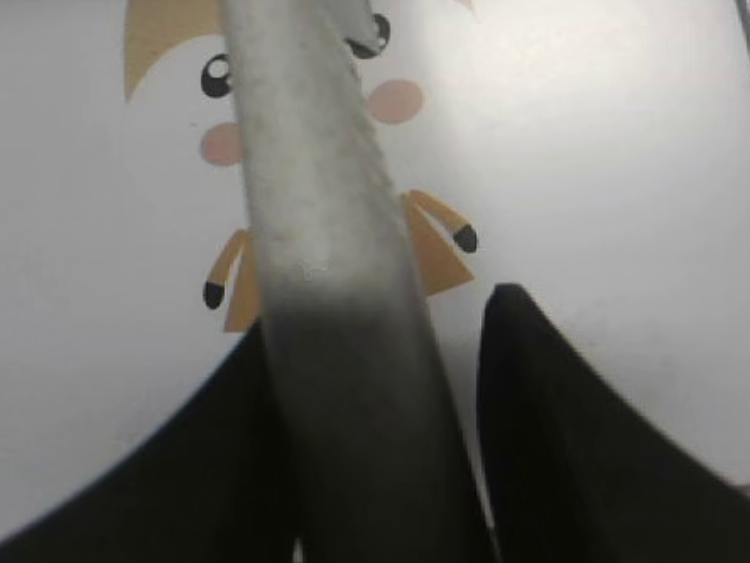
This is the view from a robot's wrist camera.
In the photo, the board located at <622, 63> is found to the right of the gripper.
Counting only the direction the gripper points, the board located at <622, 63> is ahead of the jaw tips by 0.090 metres.
